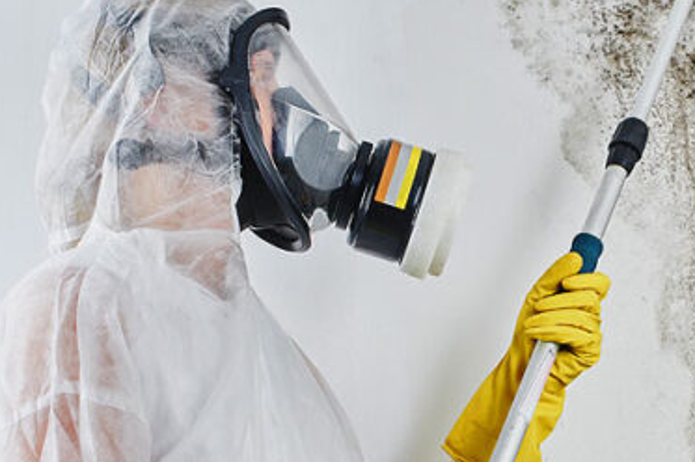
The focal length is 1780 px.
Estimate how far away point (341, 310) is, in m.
1.76
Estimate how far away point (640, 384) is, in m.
1.86
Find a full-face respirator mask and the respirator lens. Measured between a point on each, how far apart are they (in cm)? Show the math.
Full-face respirator mask: pixel (328, 161), depth ≈ 150.9 cm
Respirator lens: pixel (297, 120), depth ≈ 148.4 cm
Difference in the image plane ≈ 3.9 cm
Depth difference = 150.9 - 148.4 = 2.5 cm
Total distance = √(difference in the image plane² + depth difference²) = √(3.9² + 2.5²) = 4.6 cm
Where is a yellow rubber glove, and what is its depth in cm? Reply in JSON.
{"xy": [574, 356], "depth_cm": 165.8}
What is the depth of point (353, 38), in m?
1.79
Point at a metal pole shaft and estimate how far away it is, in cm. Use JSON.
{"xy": [528, 403], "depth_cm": 159.4}
